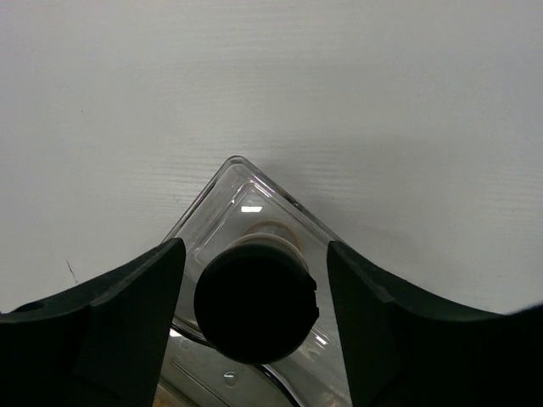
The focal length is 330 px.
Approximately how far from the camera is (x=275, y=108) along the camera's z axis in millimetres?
210

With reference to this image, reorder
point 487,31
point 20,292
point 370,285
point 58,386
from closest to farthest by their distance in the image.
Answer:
point 58,386 → point 370,285 → point 487,31 → point 20,292

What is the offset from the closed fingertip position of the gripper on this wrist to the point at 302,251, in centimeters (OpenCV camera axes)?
(2.8, 1.0, 6.3)

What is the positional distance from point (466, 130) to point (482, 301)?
0.109m

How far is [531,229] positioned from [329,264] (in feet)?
0.500

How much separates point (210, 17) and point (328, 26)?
75 millimetres

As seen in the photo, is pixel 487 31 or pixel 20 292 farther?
pixel 20 292

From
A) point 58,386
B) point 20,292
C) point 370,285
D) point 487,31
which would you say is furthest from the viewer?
point 20,292

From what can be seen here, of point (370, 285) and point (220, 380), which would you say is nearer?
point (370, 285)

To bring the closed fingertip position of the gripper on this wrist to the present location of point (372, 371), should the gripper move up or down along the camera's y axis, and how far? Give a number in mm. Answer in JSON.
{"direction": "down", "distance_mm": 25}

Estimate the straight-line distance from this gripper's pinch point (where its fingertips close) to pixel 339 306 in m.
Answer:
0.046

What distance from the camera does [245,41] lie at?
0.209m

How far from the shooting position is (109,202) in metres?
0.219

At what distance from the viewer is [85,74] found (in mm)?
216

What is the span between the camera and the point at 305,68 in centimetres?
20.8

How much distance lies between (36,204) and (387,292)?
0.764ft

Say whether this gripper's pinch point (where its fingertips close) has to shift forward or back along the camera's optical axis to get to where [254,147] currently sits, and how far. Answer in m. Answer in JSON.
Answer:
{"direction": "forward", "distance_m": 0.063}

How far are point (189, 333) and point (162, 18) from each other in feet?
0.674

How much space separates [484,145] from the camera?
0.204 meters

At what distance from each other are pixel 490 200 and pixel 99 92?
26.0 centimetres

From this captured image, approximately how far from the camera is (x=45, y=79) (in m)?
0.217

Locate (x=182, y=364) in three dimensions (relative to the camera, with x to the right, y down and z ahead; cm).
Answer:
(-5.7, 10.3, 21.9)

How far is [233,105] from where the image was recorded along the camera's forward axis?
8.32 inches

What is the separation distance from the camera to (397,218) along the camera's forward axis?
0.210 metres

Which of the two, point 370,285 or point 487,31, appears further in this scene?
point 487,31

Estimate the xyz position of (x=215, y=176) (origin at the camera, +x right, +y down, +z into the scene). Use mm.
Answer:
(-34, -21, 214)

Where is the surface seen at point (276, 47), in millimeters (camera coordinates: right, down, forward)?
(5, -102, 208)
